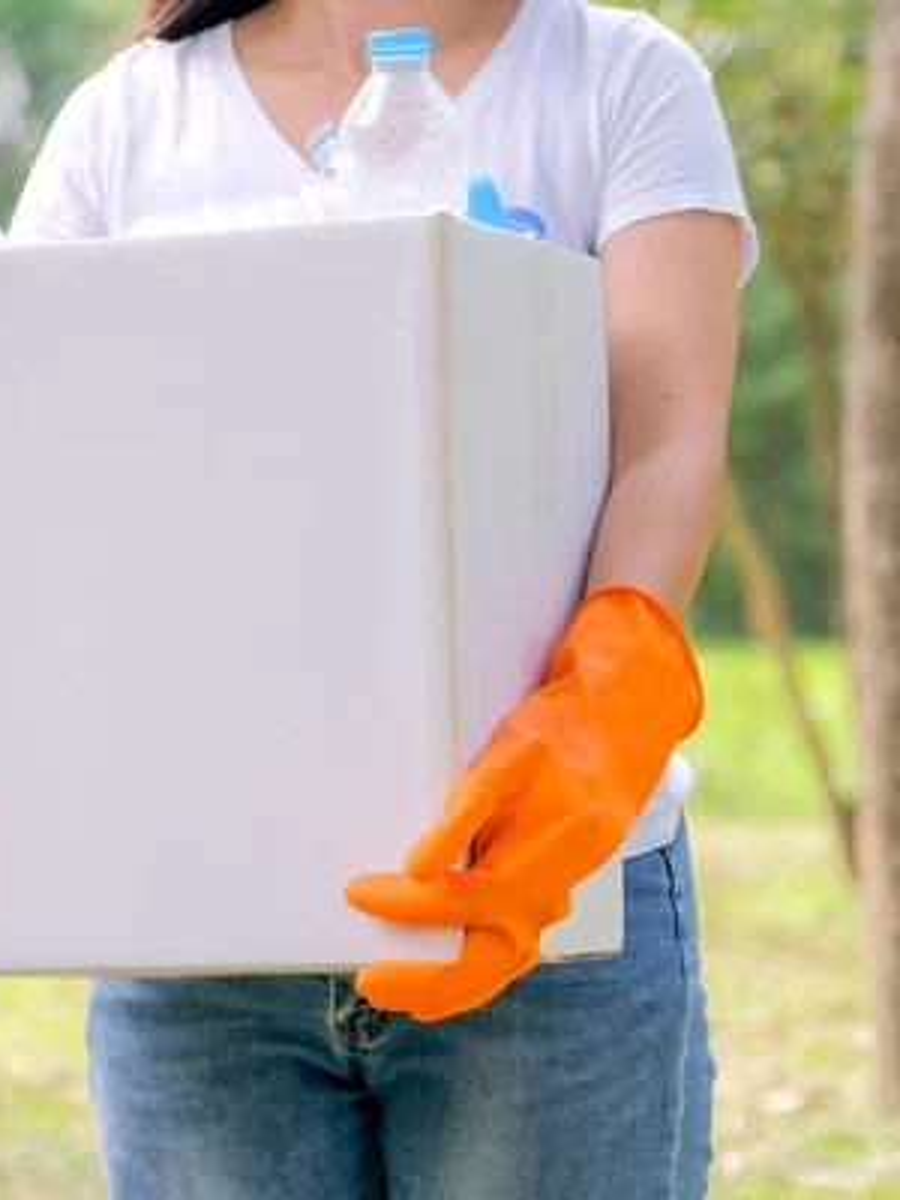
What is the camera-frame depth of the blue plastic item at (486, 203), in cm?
226.4
